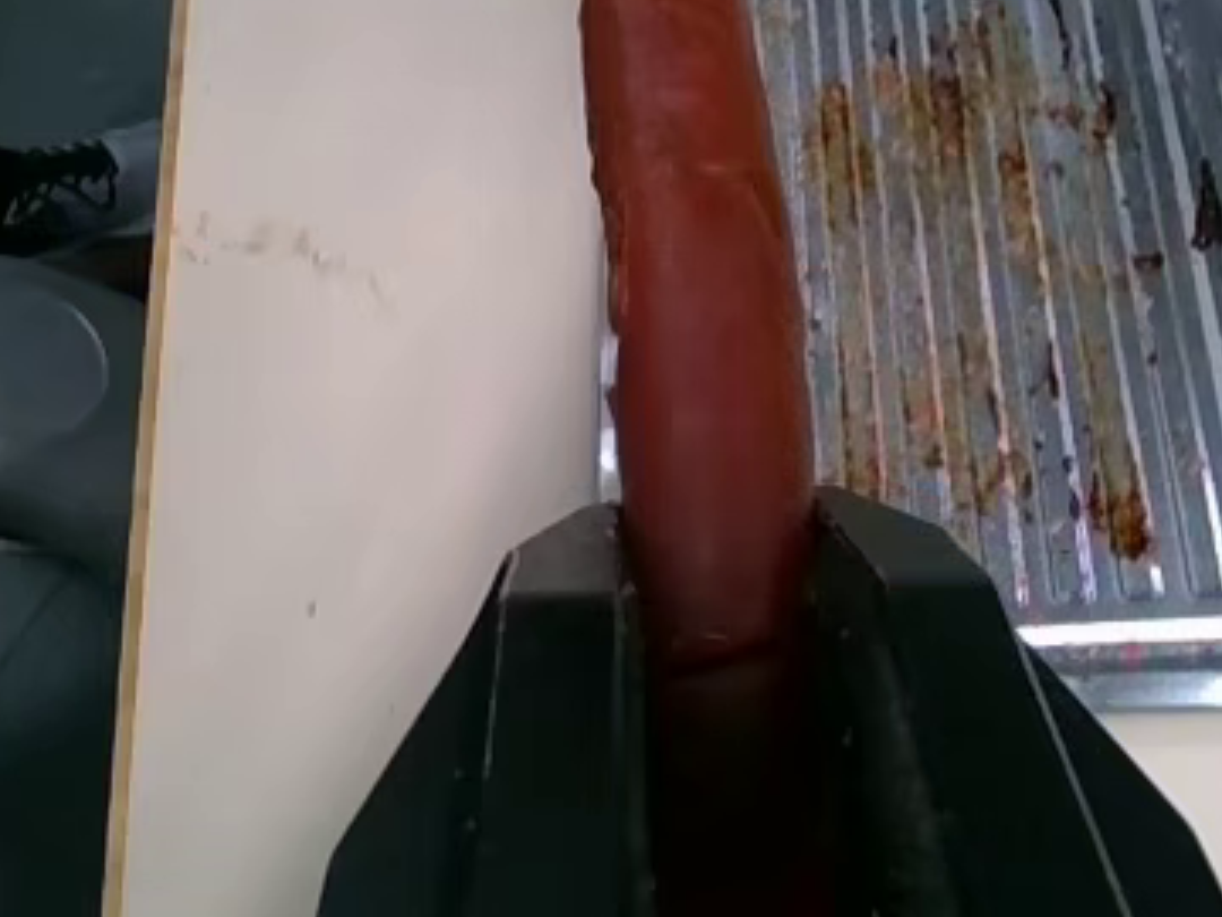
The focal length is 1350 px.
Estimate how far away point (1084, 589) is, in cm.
24.7
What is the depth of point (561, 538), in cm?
9.1
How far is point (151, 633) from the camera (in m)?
0.258
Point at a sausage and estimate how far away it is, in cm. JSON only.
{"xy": [697, 239], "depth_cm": 9.4}
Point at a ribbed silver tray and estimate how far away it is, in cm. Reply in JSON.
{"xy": [1060, 334], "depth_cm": 26.5}
